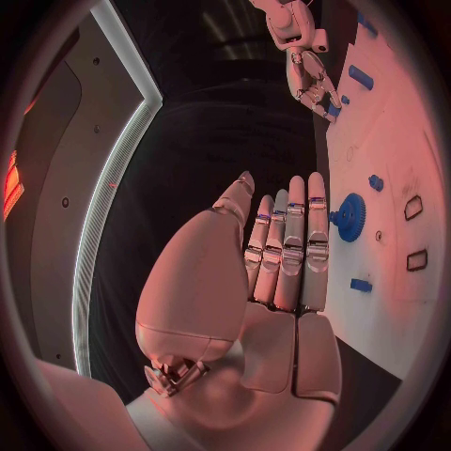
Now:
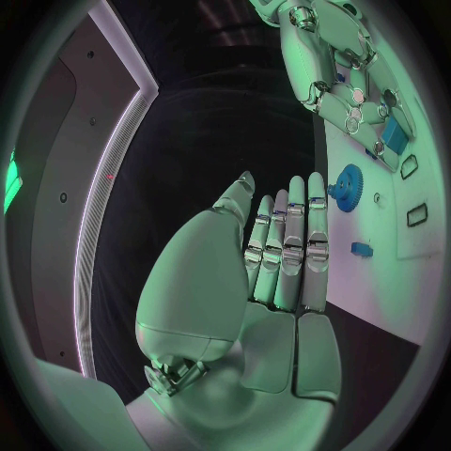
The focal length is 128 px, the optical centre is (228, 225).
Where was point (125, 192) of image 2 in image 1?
[127, 201]
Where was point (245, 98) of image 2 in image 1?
[248, 113]
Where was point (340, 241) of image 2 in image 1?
[340, 271]
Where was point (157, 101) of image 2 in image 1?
[161, 113]
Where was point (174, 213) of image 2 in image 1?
[174, 228]
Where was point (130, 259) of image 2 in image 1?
[129, 270]
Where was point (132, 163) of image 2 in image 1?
[135, 172]
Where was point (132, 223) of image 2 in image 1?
[133, 233]
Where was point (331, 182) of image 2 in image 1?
[333, 208]
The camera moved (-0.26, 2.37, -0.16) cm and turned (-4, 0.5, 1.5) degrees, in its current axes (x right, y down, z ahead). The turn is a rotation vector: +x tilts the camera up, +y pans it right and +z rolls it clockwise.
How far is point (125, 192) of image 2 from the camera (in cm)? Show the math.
Same point in image 1: (127, 201)
Lens distortion: too large to triangulate
Estimated depth ≈ 80.2 cm
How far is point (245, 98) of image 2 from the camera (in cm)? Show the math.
Same point in image 1: (248, 113)
Lens distortion: too large to triangulate
Estimated depth ≈ 68.6 cm
